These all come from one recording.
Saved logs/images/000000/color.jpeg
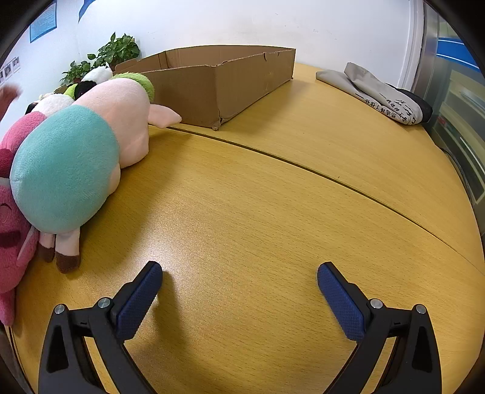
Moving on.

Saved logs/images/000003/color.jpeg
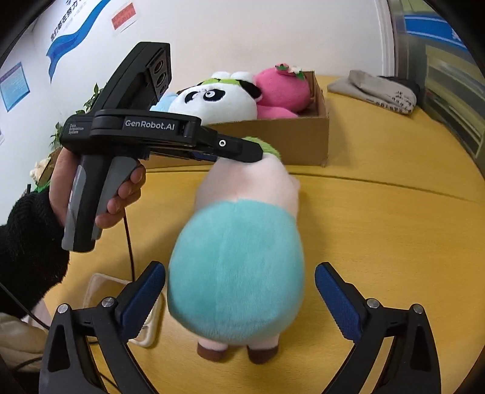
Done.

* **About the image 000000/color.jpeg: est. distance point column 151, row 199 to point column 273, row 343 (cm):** 14.1
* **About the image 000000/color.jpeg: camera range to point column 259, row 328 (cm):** 9.1
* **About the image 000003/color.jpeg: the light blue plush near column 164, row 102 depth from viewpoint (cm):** 35.1
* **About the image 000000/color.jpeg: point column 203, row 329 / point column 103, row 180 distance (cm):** 12.7
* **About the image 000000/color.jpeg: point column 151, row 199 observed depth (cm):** 14.6
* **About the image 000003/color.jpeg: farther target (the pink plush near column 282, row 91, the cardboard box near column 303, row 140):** pink plush
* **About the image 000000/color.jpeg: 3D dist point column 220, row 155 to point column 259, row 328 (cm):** 15.1
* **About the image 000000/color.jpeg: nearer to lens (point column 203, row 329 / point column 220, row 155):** point column 203, row 329
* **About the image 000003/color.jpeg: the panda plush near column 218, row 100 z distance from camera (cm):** 24.7
